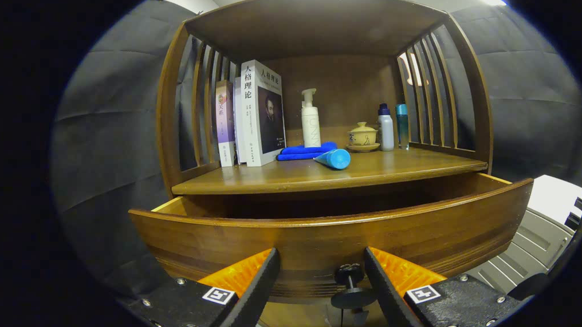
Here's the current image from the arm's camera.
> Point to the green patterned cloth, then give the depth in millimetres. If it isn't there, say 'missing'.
missing
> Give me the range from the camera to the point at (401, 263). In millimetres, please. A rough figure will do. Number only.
91
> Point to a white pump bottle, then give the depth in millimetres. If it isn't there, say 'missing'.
(310, 119), 454 mm
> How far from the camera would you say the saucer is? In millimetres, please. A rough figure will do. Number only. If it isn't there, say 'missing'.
430
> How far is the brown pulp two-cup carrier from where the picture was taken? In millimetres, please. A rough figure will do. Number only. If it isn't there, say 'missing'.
missing
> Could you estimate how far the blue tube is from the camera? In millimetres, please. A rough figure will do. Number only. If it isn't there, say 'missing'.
278
